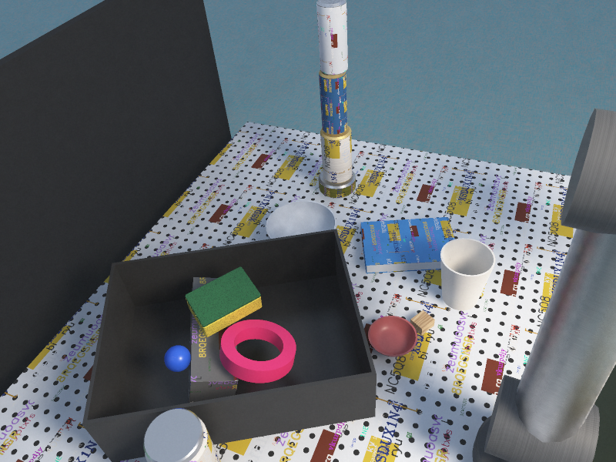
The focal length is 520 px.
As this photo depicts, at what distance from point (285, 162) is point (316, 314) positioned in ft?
1.582

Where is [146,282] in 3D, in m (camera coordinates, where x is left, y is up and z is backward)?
(0.294, -0.095, -0.945)

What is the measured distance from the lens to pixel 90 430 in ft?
2.300

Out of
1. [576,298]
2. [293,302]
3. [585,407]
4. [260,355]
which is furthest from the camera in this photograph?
[293,302]

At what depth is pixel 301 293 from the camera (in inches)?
38.46

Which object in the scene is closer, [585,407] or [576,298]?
[576,298]

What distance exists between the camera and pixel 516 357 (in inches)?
33.43

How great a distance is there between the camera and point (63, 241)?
101.4cm

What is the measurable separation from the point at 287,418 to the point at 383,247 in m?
0.399

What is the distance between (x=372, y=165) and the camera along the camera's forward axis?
125.6 centimetres

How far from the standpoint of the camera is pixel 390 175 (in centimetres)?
122.5

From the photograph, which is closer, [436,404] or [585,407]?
[585,407]

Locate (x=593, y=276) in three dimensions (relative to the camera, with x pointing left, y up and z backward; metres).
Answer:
(-0.252, -0.040, -0.457)

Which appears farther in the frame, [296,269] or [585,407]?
[296,269]

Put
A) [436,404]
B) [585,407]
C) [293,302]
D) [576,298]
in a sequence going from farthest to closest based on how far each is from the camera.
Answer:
1. [293,302]
2. [436,404]
3. [585,407]
4. [576,298]

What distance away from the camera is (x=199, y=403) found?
0.700 m

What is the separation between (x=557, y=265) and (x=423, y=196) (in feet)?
1.018

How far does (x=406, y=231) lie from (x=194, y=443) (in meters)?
0.591

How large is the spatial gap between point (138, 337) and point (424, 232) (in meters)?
0.581

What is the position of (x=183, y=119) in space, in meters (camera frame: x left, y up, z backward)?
(0.310, 0.277, -1.291)

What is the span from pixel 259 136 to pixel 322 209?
0.390m

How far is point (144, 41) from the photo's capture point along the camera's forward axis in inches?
43.36

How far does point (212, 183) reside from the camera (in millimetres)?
1251
